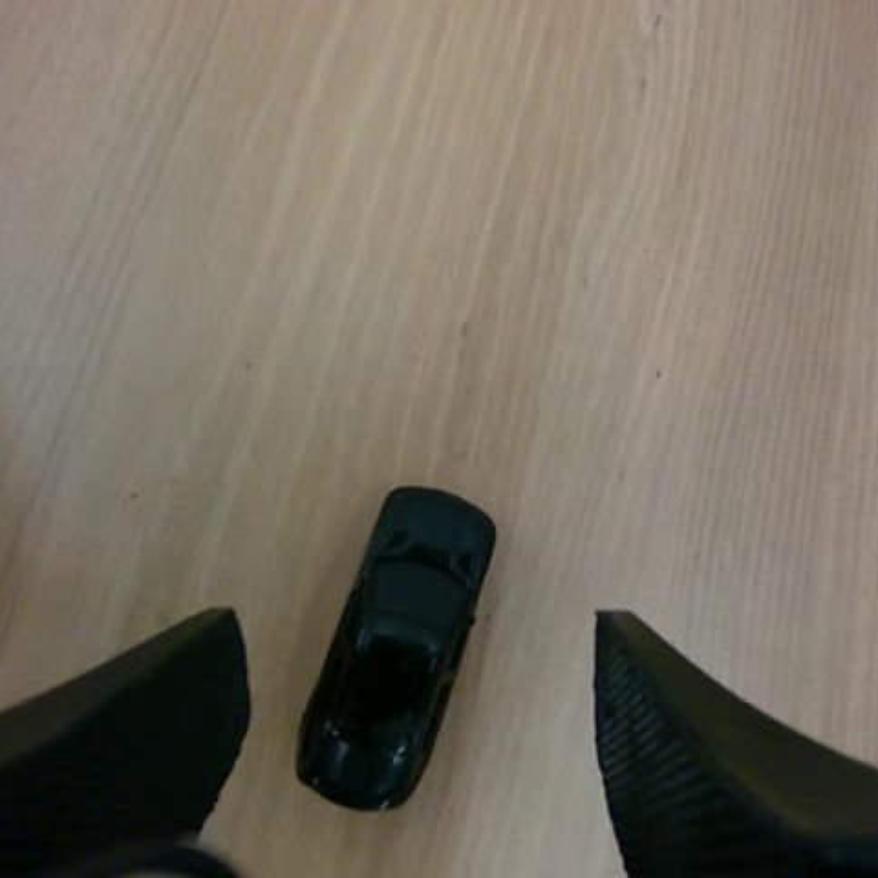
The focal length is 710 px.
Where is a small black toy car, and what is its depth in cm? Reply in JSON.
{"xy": [401, 648], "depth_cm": 14.5}
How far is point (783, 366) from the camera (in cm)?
19.9
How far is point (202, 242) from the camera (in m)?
0.175
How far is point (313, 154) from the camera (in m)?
0.185
